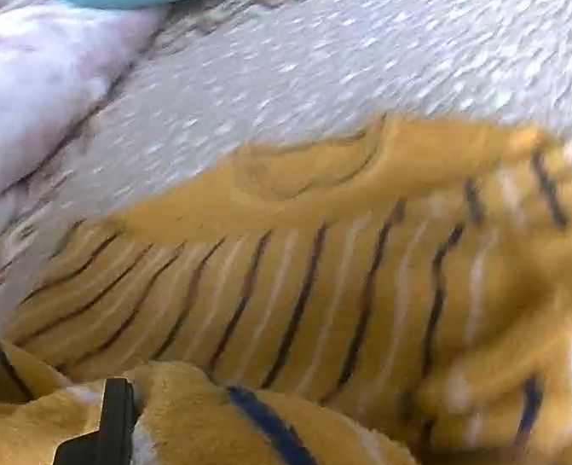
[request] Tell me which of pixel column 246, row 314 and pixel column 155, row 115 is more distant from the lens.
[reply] pixel column 155, row 115
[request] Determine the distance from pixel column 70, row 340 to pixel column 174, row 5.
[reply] ~89.7 centimetres
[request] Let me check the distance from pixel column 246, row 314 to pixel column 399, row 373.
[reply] ~10.5 centimetres
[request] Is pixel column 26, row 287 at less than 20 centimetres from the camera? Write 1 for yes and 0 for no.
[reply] 0
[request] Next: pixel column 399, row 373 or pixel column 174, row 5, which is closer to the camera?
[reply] pixel column 399, row 373
